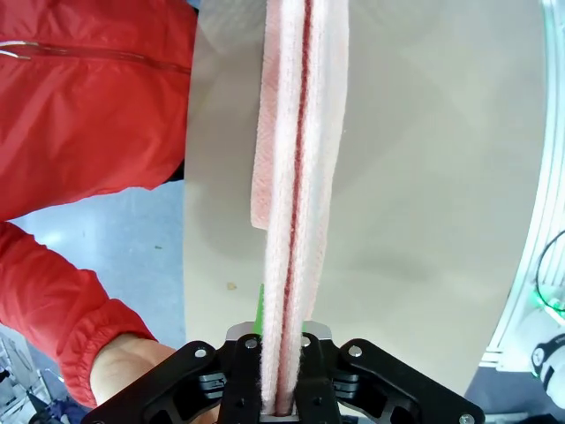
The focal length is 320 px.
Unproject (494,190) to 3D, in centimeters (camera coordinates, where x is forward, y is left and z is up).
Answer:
(42.6, -33.4, 4.2)

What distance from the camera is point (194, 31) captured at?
50.8 centimetres

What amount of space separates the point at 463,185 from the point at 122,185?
556mm

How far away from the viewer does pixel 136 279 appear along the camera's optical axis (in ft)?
5.87

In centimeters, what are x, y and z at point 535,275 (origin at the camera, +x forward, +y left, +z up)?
(55.6, -57.3, -13.1)

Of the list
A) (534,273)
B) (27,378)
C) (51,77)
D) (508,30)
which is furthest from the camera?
(27,378)

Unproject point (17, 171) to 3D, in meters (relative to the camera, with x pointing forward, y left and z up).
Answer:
(0.269, 0.296, 0.051)

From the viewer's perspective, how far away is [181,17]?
466 millimetres

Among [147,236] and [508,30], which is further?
[147,236]

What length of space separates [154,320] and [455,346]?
178.4 cm

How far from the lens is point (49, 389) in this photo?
2.57 metres

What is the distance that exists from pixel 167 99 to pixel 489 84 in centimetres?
50.9

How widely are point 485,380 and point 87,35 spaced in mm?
2278

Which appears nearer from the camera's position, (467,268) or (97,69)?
(97,69)

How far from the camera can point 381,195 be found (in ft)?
1.56

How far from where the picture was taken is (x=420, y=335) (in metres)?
0.51

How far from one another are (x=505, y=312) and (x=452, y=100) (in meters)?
0.51

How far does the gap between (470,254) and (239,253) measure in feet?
1.29

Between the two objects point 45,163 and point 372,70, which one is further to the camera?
point 372,70

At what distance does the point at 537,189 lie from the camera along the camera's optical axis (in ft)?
1.32

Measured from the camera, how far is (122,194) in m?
1.68

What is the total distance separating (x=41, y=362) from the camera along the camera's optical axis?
96.64 inches

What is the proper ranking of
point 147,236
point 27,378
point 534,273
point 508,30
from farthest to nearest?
point 27,378 → point 147,236 → point 534,273 → point 508,30
